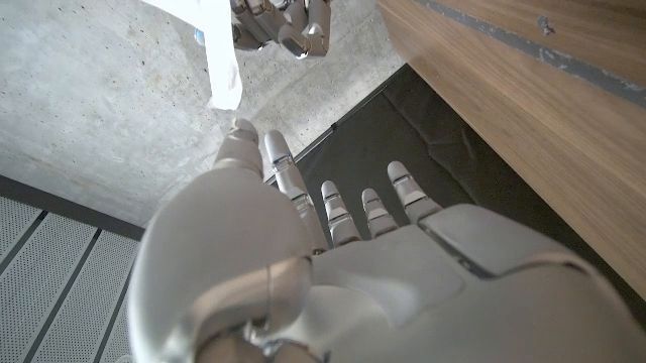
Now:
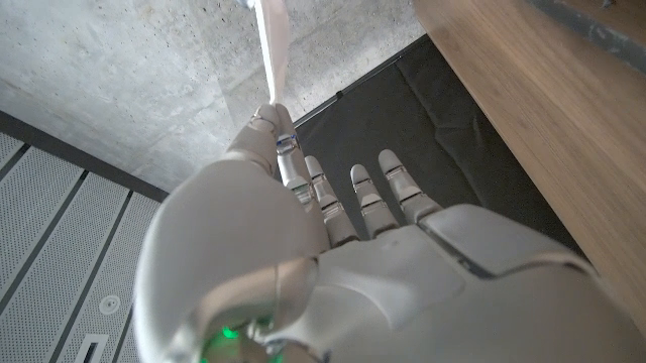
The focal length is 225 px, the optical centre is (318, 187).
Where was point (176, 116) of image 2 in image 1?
[183, 166]
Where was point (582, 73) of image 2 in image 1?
[544, 86]
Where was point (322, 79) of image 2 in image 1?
[316, 114]
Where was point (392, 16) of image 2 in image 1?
[373, 52]
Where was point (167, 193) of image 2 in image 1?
hidden
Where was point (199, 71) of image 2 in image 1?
[203, 123]
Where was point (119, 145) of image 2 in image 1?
[130, 200]
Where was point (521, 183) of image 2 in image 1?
[517, 186]
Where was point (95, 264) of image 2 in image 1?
[109, 323]
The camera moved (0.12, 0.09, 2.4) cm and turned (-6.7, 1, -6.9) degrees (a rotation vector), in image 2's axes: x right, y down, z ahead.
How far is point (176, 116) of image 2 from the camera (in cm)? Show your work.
Match in image 1: (183, 166)
Lens distortion: small
Corrected for the turn = (183, 166) rotated by (6.7, -1, 6.9) degrees = (180, 122)
Disparity in y = 122 − 116 = 6 px, too small to triangulate
Estimated depth ≈ 95.4 cm
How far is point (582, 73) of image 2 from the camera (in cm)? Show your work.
Match in image 1: (544, 86)
Lens distortion: small, but non-square pixels can throw off triangulation
Estimated depth ≈ 22.7 cm
